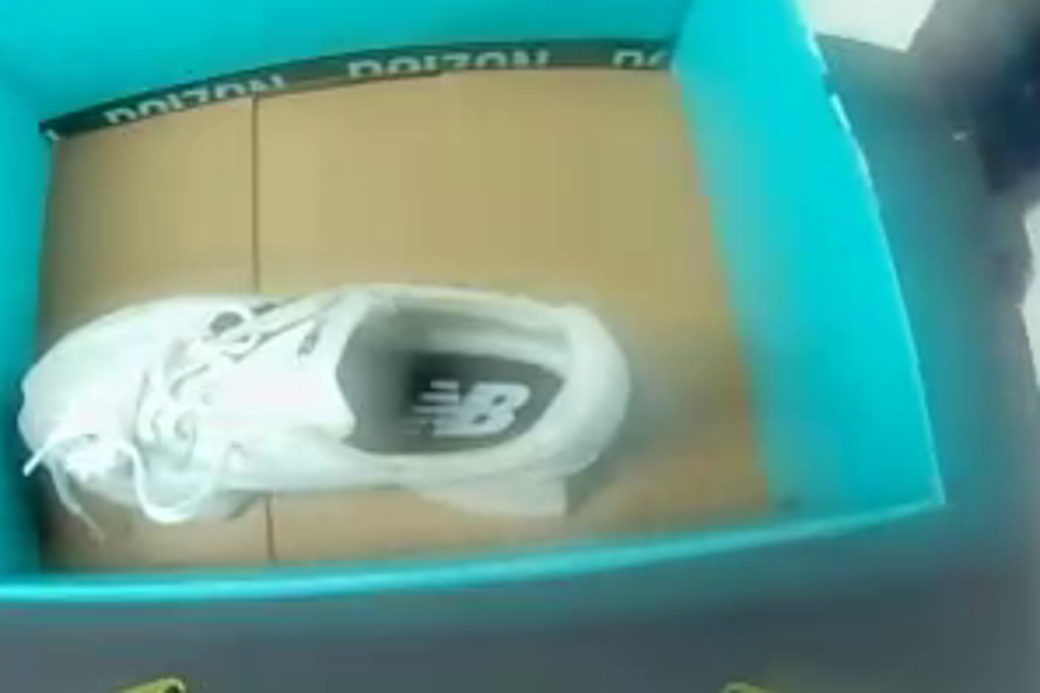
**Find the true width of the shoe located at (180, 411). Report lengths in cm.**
7.1 centimeters

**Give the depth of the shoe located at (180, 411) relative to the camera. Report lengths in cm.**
27.9 centimeters

